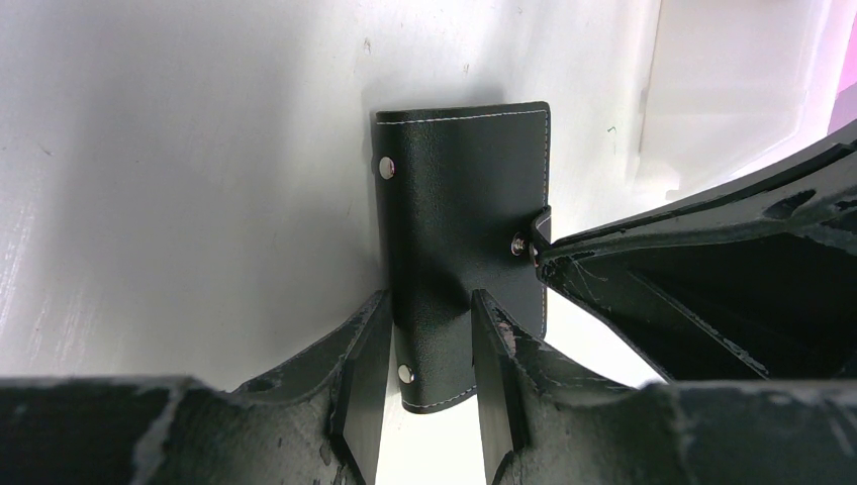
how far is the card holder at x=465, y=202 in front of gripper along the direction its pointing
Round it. About 1 inch.
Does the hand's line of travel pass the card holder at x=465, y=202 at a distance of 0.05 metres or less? yes
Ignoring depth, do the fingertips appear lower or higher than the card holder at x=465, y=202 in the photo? The fingertips are lower in the photo.
